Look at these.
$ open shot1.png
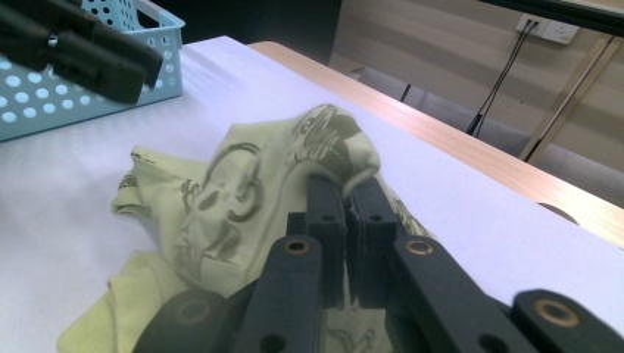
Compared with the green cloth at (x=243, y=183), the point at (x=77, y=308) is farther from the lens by 5.4 cm.
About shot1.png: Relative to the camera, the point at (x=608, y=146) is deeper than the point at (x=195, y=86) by 69.4 cm.
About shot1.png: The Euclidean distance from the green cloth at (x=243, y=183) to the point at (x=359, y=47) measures 156.5 cm.
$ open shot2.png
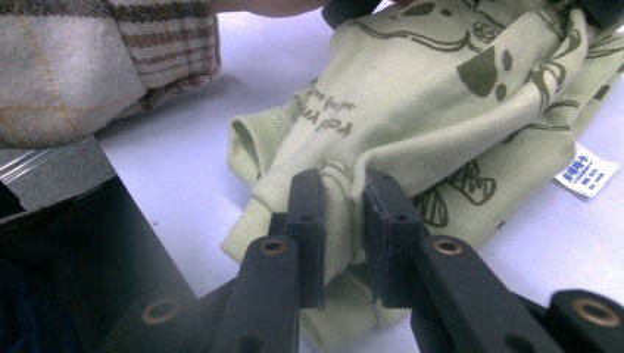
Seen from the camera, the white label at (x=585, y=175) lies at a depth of 15.1 cm.
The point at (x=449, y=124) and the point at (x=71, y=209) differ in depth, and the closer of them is the point at (x=449, y=124).
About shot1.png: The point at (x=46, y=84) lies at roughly 28.8 cm from the camera.
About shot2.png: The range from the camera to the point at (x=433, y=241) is 7.2 cm.
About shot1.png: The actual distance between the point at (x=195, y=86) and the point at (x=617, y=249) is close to 46.9 cm.
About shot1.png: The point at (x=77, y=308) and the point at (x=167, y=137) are 18.0 cm apart.
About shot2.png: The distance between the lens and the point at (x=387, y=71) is 13.8 cm.
